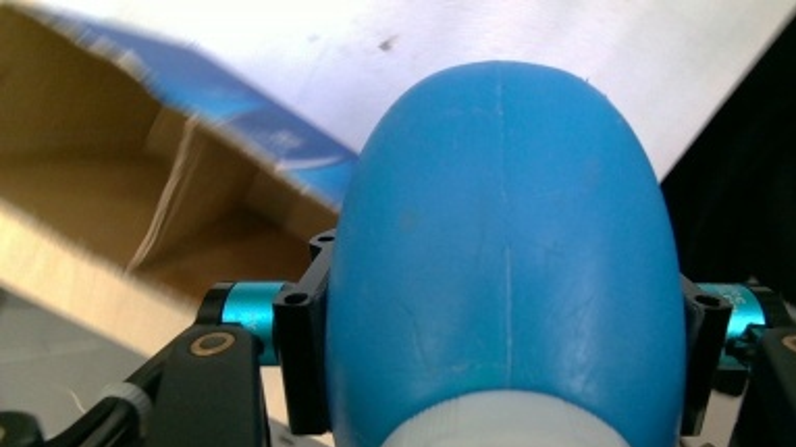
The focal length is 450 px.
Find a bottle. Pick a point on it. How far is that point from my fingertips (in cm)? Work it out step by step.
Where the fingertips would meet: pixel (479, 279), depth ≈ 11.4 cm
Bottle: pixel (503, 240), depth ≈ 6.8 cm
Ahead = object depth − fingertip depth = 6.8 − 11.4 = -4.6 cm
Right of the fingertips ≈ 0.0 cm
Down from the fingertips ≈ -0.9 cm
Total distance = √(ahead² + right² + down²) = √((-4.6)² + 0.0² + (-0.9)²) = 4.7 cm
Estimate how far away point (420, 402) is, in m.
0.064
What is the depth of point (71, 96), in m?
0.286
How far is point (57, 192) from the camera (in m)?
0.266
